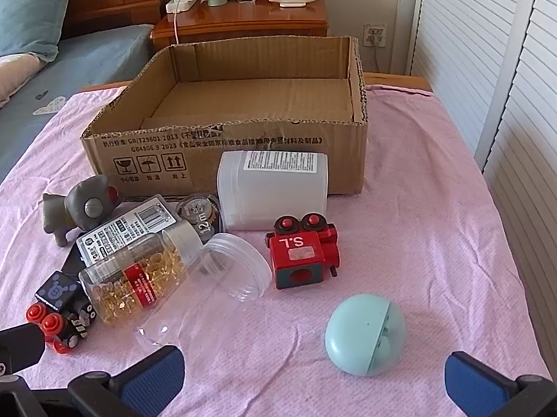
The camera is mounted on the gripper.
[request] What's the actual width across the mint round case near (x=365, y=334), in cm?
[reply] 5.3 cm
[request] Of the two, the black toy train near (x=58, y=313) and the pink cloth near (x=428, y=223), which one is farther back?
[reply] the pink cloth
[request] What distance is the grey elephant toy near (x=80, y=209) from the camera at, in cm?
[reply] 30.6 cm
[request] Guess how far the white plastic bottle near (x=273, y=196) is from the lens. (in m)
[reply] 0.304 m
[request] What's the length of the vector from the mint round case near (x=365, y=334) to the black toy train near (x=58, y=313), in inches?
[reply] 8.7 in
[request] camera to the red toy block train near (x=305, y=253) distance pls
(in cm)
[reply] 29.0 cm
